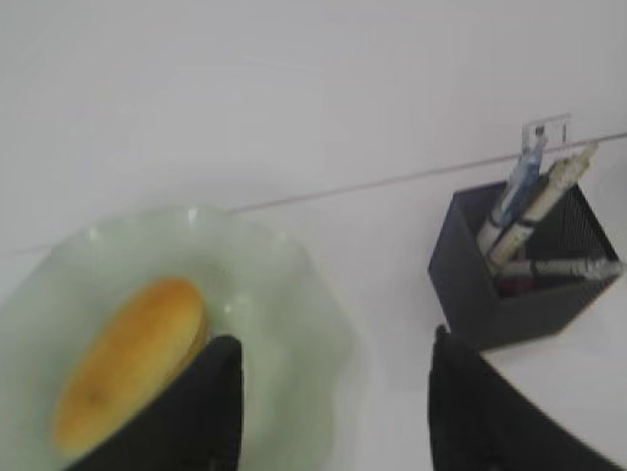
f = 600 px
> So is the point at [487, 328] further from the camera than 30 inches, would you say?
Nope
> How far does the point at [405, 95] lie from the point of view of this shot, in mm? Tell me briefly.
Looking through the camera, the point at [405, 95] is about 517 millimetres away.
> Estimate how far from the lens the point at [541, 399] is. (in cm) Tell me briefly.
The point at [541, 399] is at a depth of 39.5 centimetres.
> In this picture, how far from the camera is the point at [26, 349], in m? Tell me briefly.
The camera is separated from the point at [26, 349] by 0.372 metres.
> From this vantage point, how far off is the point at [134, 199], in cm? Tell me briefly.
The point at [134, 199] is at a depth of 47.2 centimetres.
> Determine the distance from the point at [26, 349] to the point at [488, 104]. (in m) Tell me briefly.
Measured point to point, the point at [26, 349] and the point at [488, 104] are 0.396 metres apart.
